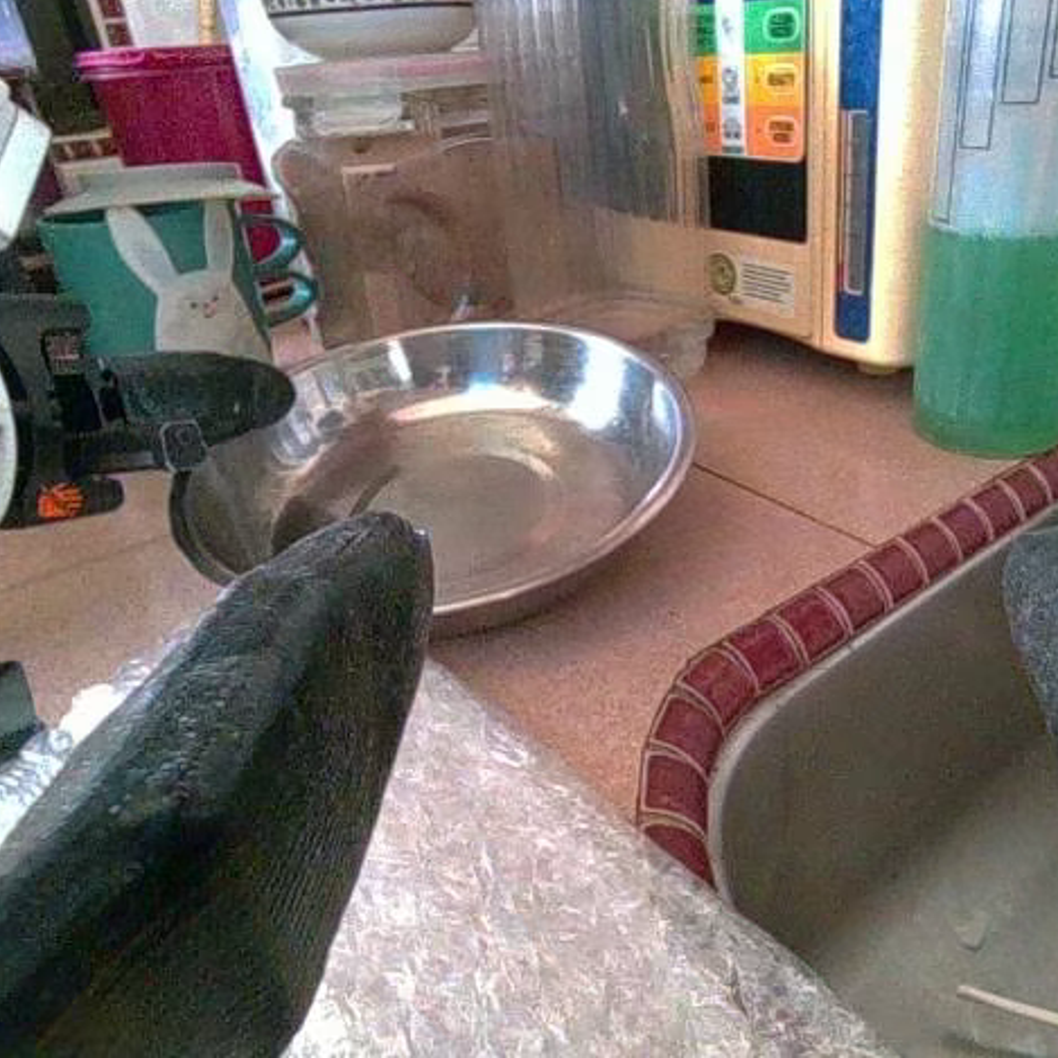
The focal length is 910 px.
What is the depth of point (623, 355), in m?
0.346
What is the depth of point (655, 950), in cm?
14.7
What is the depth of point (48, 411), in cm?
23.2
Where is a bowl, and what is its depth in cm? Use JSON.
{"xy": [472, 438], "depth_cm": 36.9}
